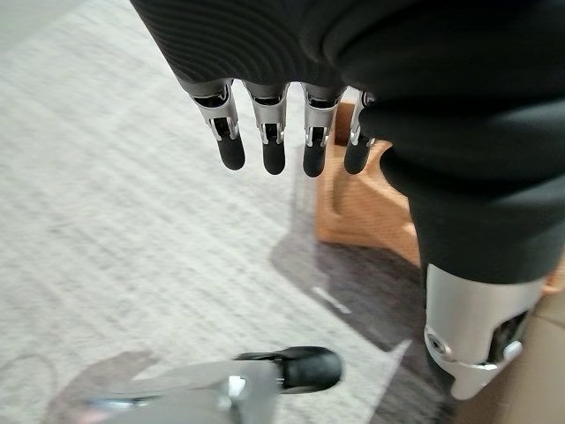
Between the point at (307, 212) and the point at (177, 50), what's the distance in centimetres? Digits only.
51.5

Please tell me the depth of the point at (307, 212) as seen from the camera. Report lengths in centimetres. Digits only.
58.9

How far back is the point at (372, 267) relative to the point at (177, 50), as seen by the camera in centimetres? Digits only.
47.3

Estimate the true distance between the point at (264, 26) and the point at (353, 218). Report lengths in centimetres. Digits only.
39.6

